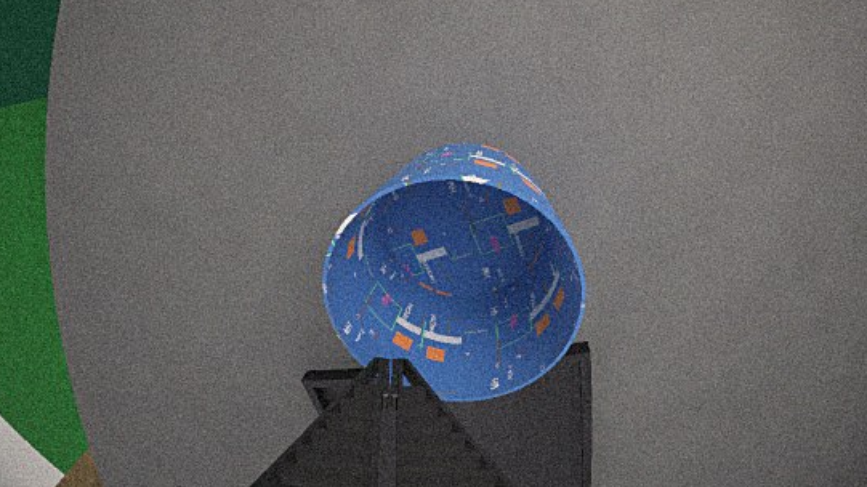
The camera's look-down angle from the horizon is 64 deg.
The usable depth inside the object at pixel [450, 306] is 3.0 inches.
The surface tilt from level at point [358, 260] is 86 deg.
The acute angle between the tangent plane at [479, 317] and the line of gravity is 5 deg.
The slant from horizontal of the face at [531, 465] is 0 deg.
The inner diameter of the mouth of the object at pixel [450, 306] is 3.7 inches.
